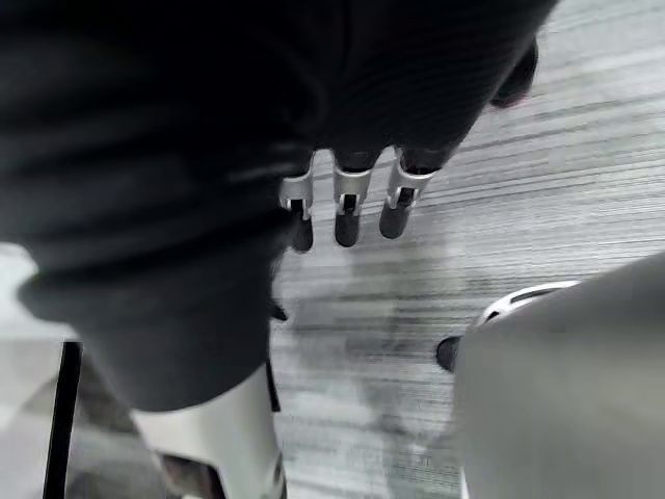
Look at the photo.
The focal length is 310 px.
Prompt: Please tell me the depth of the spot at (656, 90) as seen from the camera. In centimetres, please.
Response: Somewhere near 47.6 cm.

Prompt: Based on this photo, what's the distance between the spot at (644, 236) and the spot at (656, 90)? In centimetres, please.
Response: Straight line: 23.5 cm.

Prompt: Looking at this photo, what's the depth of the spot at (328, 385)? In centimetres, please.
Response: It's roughly 58.7 cm from the lens.

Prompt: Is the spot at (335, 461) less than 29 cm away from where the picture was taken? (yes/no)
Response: no

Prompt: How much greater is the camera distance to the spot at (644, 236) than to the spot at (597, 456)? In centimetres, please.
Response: 33.8 cm.

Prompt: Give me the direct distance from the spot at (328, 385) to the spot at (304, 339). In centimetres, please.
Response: Approximately 9.5 cm.

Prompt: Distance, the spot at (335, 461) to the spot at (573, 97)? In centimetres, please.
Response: approx 73.7 cm

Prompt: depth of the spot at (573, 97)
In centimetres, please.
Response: Roughly 51.8 cm.

